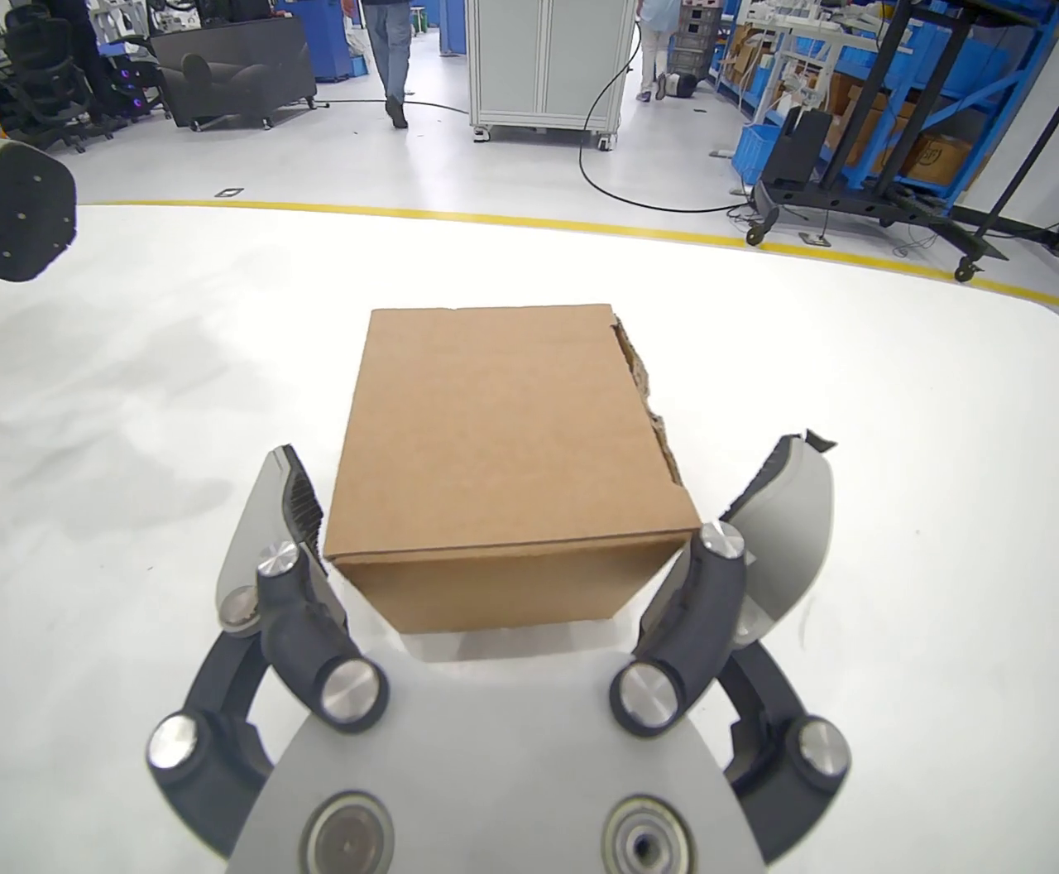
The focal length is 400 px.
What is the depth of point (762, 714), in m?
0.070
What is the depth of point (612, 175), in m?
2.236
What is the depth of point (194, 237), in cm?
32.2
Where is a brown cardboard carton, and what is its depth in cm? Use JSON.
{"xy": [509, 481], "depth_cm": 8.8}
